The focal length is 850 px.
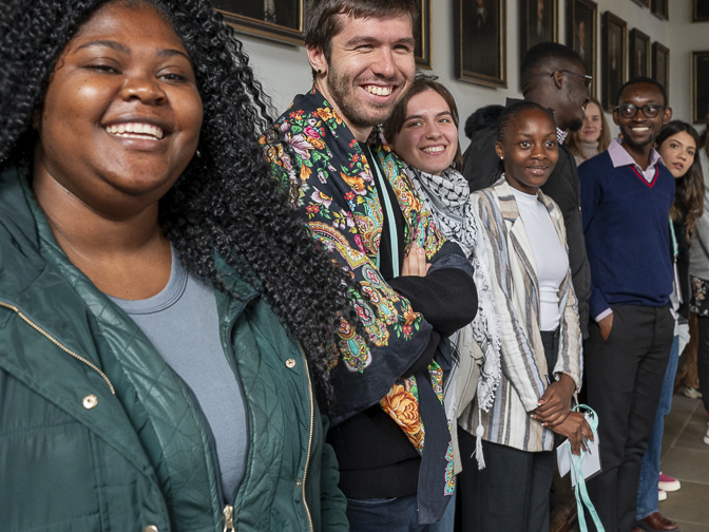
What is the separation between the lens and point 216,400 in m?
1.27

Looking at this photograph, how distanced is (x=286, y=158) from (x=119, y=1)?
596 mm

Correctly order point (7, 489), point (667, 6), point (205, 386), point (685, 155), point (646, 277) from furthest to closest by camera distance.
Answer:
1. point (667, 6)
2. point (685, 155)
3. point (646, 277)
4. point (205, 386)
5. point (7, 489)

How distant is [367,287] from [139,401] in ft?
2.19

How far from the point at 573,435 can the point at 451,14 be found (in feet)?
10.3

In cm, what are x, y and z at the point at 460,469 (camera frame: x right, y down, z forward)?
(33, 63, 263)

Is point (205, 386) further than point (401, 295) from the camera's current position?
No

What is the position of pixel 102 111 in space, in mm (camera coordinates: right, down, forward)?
(-359, -222, 1224)

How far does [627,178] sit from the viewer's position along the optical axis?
3.57 meters

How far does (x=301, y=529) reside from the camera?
1326 mm

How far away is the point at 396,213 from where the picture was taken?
6.54 ft

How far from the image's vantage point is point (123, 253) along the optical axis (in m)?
1.35

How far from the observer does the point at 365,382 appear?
1746 mm

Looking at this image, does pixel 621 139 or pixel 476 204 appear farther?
pixel 621 139

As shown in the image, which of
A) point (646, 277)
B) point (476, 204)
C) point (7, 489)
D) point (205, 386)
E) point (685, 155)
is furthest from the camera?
point (685, 155)

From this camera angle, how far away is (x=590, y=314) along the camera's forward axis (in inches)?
136

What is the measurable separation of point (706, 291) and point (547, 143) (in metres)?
2.97

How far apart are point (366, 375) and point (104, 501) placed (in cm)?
73

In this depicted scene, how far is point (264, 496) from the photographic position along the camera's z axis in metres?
1.27

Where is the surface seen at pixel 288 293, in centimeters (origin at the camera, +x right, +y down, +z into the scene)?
(-11, 5, 147)

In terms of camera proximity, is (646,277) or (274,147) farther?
(646,277)

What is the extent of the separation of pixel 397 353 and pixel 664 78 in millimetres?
10166

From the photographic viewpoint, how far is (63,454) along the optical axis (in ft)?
3.54
